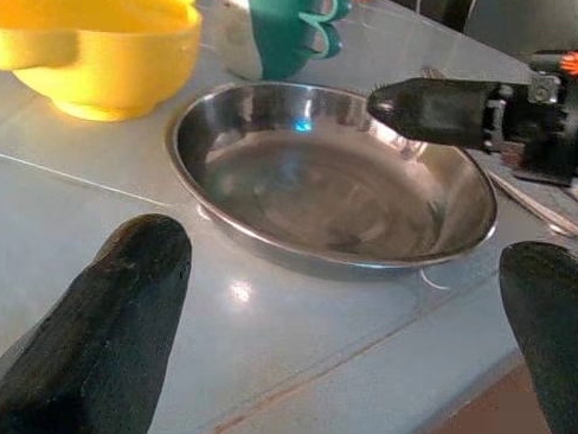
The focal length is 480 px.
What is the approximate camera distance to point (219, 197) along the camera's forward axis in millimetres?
237

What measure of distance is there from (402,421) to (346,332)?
0.040 metres

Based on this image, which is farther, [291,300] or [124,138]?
[124,138]

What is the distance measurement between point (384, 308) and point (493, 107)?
0.327ft

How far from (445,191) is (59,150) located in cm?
21.0

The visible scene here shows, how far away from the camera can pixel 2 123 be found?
10.48 inches

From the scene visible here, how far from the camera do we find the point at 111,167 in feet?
0.815

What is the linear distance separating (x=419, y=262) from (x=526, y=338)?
0.326ft

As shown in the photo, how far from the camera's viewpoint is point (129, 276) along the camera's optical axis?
0.074m

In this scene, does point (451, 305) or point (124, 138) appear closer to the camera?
point (451, 305)

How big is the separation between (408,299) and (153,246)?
0.485 feet

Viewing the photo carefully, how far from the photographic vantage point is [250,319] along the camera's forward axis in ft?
0.605

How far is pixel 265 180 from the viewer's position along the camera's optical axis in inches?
10.24

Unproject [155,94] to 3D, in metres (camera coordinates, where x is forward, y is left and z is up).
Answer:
(0.265, 0.072, 0.066)

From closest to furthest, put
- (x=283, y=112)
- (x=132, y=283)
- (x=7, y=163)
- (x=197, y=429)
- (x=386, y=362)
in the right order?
(x=132, y=283) → (x=197, y=429) → (x=386, y=362) → (x=7, y=163) → (x=283, y=112)

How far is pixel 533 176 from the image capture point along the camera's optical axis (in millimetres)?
207

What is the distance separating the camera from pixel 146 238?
0.282 feet

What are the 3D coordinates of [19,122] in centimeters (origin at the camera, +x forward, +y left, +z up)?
(26.9, 14.6, 5.1)

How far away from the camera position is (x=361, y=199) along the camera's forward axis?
0.265m

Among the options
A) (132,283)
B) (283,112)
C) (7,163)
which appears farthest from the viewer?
(283,112)

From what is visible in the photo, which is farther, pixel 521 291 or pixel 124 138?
pixel 124 138

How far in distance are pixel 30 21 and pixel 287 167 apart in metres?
0.168

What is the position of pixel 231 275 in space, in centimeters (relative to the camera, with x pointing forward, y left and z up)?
(20.1, 2.3, -2.4)
